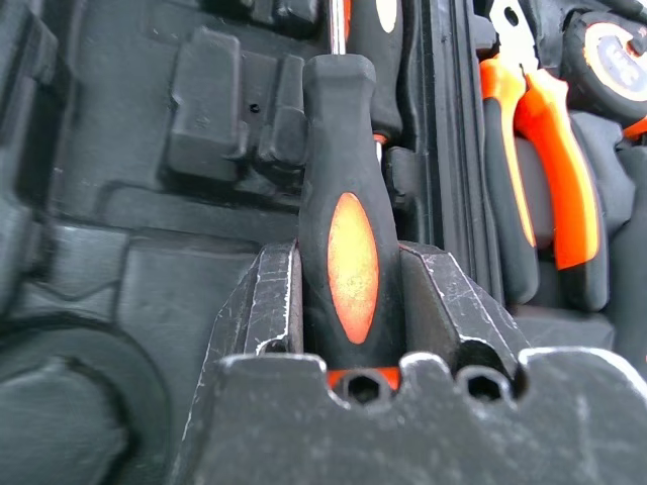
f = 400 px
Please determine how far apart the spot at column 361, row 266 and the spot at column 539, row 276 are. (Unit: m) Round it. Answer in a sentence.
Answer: distance from the spot at column 361, row 266 to the spot at column 539, row 276 is roughly 0.10 m
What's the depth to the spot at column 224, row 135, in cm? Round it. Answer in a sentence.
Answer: The range from the camera to the spot at column 224, row 135 is 12 cm.
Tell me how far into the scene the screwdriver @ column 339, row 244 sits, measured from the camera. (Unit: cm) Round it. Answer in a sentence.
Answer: Looking through the camera, the screwdriver @ column 339, row 244 is about 9 cm away.
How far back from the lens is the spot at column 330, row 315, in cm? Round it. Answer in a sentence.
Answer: The spot at column 330, row 315 lies at roughly 8 cm from the camera.
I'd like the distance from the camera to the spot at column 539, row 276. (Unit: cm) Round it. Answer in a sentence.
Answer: The depth of the spot at column 539, row 276 is 15 cm.
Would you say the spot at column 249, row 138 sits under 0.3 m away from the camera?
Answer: Yes.
